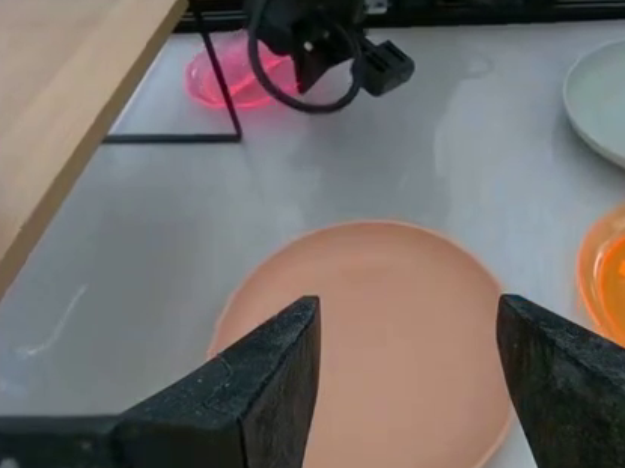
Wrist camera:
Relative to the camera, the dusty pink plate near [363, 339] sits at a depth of 13 inches.
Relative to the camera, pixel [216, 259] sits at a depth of 16 inches.
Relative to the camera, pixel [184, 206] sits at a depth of 18 inches.
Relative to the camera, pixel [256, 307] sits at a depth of 14 inches.
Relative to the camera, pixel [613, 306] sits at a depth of 12 inches.
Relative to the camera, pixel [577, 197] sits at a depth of 15 inches.
